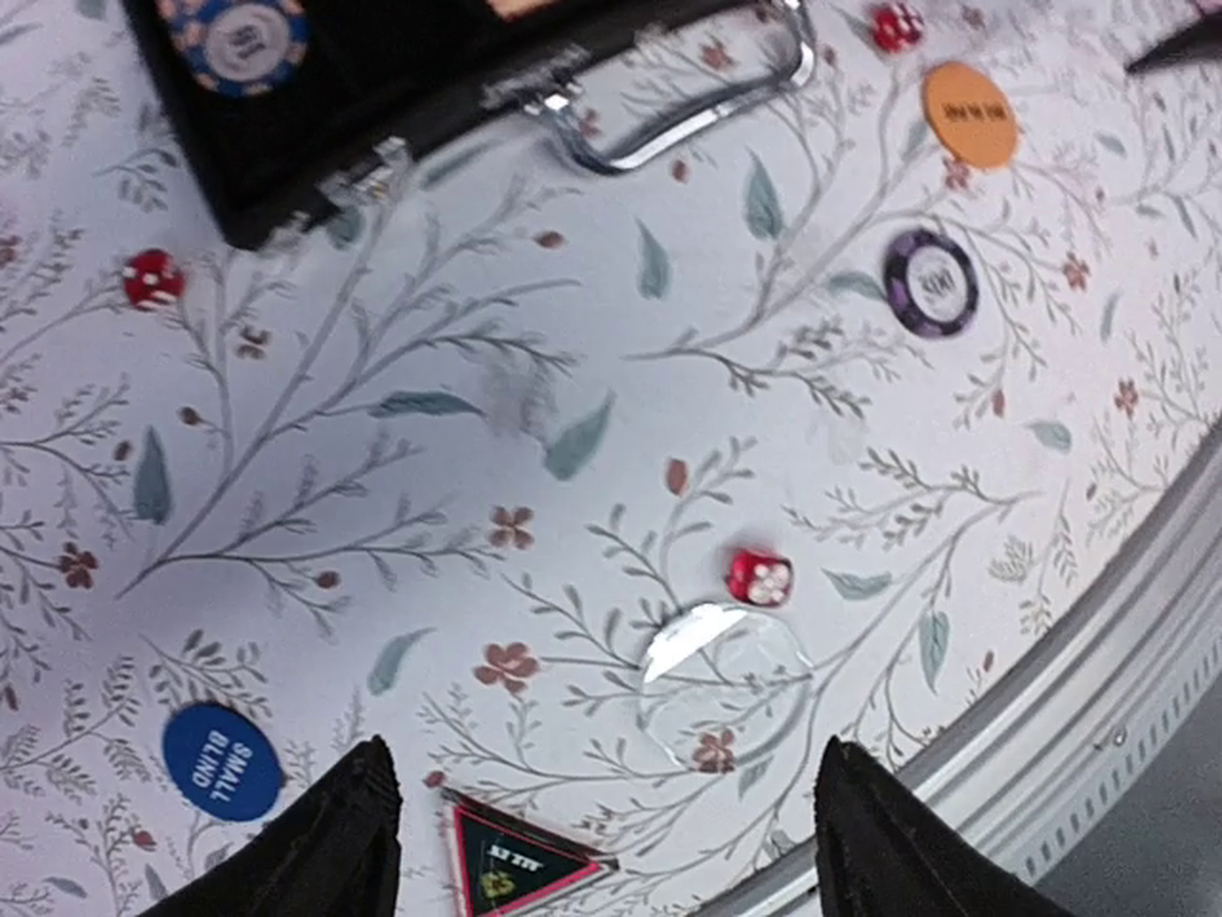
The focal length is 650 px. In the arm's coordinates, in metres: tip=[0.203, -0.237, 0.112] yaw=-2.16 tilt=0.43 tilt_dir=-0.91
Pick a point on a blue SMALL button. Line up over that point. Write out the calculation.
Blue SMALL button: pixel (222, 765)
Going straight down, the gripper lands at: (559, 598)
Error right in the image ≈ -0.125 m
Error up in the image ≈ -0.063 m
Image right, in the arm's axes = (cos(yaw), sin(yaw)) = (cos(-2.16), sin(-2.16)) = (-0.556, -0.831)
Image up, in the arm's axes = (-sin(yaw), cos(yaw)) = (0.831, -0.556)
Move = error right × image right + error up × image up = -0.125 × (-0.556, -0.831) + (-0.063) × (0.831, -0.556) = (0.017, 0.139) m
New position = tip + move = (0.203, -0.237) + (0.017, 0.139) = (0.220, -0.098) m
Distance to move = √(0.017² + 0.139²) = 0.140 m
Lined up before the move (within 0.02 m)? 0.140 ≥ 0.02, so no
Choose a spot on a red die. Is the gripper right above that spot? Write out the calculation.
Red die: pixel (760, 577)
Going straight down, the gripper lands at: (559, 598)
Error right in the image ≈ 0.067 m
Error up in the image ≈ 0.005 m
Image right, in the arm's axes = (cos(yaw), sin(yaw)) = (cos(-2.16), sin(-2.16)) = (-0.556, -0.831)
Image up, in the arm's axes = (-sin(yaw), cos(yaw)) = (0.831, -0.556)
Move = error right × image right + error up × image up = 0.067 × (-0.556, -0.831) + 0.005 × (0.831, -0.556) = (-0.033, -0.058) m
New position = tip + move = (0.203, -0.237) + (-0.033, -0.058) = (0.170, -0.295) m
Distance to move = √((-0.033)² + (-0.058)²) = 0.067 m
Lined up (within 0.02 m)? 0.067 ≥ 0.02, so no
